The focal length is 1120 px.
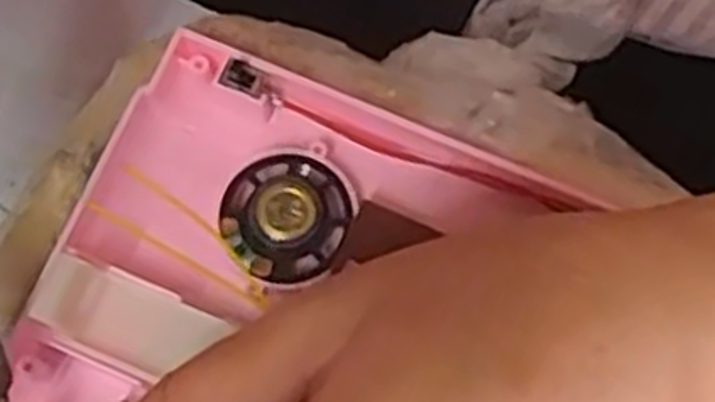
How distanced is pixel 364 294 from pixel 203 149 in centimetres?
7.8

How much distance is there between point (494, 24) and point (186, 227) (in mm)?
87

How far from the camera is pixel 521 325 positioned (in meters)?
0.165

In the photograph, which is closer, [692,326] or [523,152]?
[692,326]

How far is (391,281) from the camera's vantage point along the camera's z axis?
0.184 meters

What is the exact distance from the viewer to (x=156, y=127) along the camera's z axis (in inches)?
9.68

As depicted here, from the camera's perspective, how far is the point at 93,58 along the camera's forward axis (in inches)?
11.19

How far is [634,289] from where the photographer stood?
6.71 inches

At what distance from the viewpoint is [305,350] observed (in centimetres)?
18.4

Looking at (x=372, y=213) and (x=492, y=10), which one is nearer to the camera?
(x=372, y=213)

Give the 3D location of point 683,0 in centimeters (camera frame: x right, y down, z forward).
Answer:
(8.7, -5.3, 30.5)

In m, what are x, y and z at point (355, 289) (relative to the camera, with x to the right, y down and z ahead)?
(0.000, 0.015, 0.186)

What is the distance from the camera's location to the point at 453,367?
0.518ft

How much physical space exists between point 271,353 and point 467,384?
42 millimetres

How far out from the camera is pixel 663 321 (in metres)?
0.169

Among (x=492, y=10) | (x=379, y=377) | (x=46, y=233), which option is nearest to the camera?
(x=379, y=377)

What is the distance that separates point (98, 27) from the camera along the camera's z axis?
0.286m

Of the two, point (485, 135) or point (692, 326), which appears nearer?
point (692, 326)

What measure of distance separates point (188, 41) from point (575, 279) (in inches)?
4.31

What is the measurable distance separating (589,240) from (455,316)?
28 mm

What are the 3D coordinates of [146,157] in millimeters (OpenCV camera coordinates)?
(-47, -10, 245)

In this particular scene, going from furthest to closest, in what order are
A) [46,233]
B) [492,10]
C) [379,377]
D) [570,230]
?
[492,10]
[46,233]
[570,230]
[379,377]
